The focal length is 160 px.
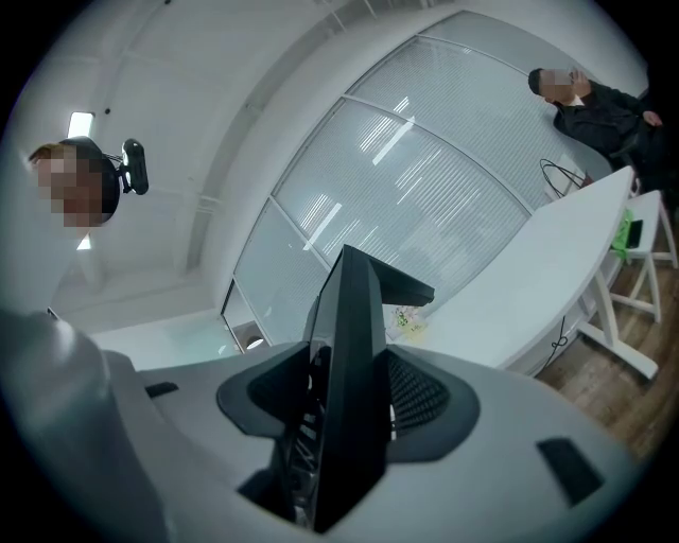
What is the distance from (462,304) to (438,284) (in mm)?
190

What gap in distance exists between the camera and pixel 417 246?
81.9 centimetres

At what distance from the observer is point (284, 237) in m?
1.209

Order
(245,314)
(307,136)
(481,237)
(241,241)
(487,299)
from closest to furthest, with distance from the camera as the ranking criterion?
(487,299) < (481,237) < (307,136) < (241,241) < (245,314)

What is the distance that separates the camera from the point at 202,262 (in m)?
2.061

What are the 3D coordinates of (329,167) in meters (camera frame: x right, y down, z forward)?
(-0.104, -0.704, 1.027)

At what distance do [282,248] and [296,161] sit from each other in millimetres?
730

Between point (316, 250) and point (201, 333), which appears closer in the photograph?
point (316, 250)

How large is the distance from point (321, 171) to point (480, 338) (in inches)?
50.01

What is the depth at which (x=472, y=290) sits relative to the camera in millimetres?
618

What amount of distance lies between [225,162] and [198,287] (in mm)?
1867

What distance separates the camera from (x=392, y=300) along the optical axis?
0.517ft

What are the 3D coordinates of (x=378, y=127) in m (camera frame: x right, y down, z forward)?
(0.224, -0.913, 0.850)

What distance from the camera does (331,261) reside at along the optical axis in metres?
1.043

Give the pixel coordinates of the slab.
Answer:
[350, 350]

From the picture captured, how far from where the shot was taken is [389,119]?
0.806 meters

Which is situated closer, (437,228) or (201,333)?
(437,228)

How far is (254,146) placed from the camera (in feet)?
4.509
